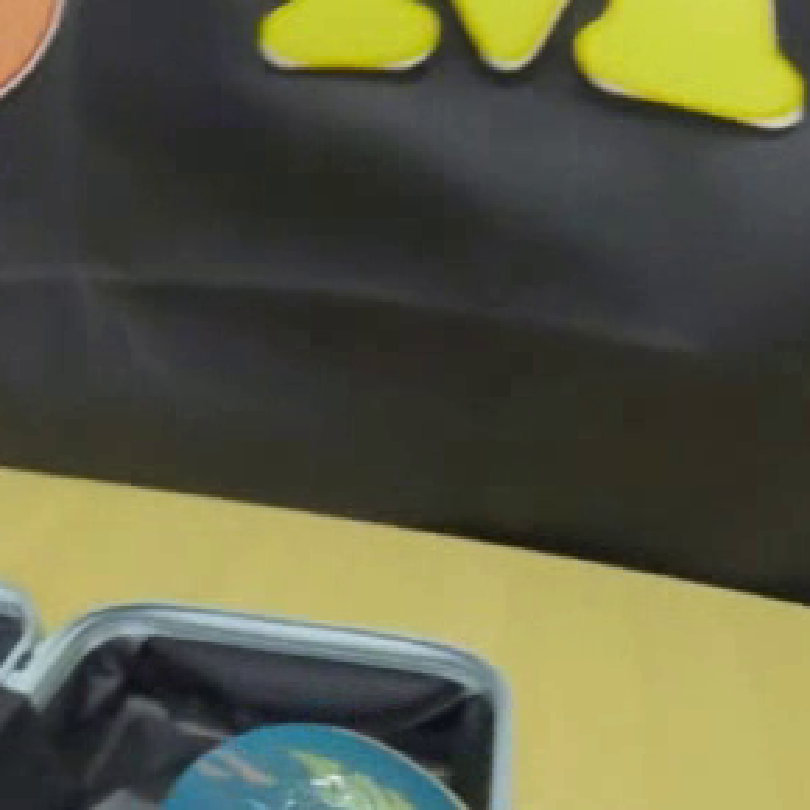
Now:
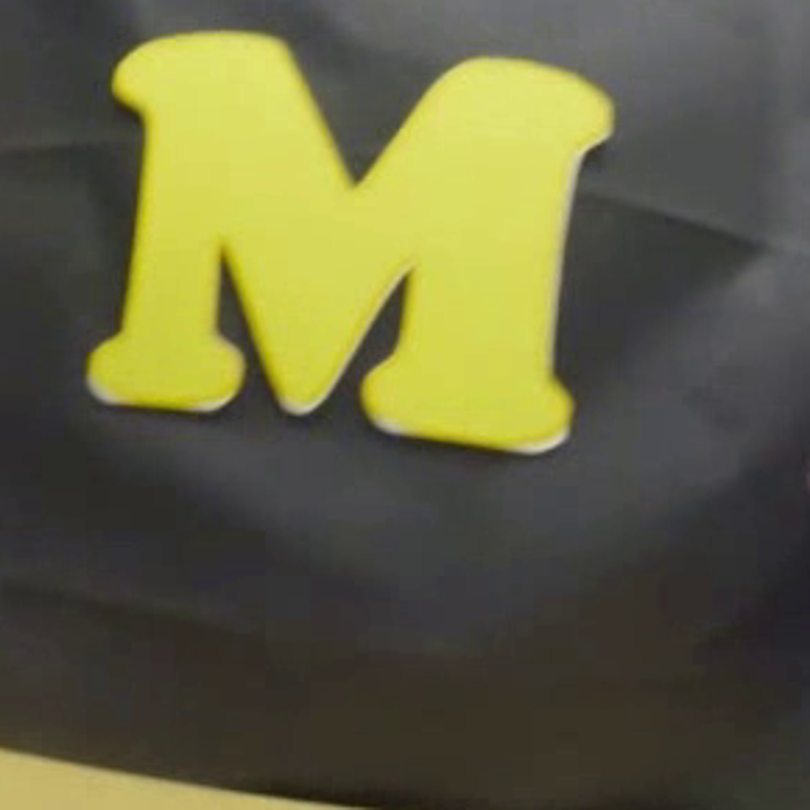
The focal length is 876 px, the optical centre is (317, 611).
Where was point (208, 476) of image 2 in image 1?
[400, 142]
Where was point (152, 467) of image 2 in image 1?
[334, 138]
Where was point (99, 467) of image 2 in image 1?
[271, 144]
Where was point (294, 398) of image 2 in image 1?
[499, 55]
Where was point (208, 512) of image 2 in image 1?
[401, 180]
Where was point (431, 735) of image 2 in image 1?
[652, 463]
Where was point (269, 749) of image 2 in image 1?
[462, 478]
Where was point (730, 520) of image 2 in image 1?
out of view
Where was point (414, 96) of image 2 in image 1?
out of view
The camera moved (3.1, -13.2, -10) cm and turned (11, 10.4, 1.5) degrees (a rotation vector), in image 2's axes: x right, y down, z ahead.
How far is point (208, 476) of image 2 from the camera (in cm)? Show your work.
Match in image 1: (400, 142)
Lens distortion: too large to triangulate
Depth by eye ~ 69.1 cm
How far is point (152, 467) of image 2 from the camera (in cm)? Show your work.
Match in image 1: (334, 138)
Lens distortion: too large to triangulate
Depth by eye ~ 70.0 cm
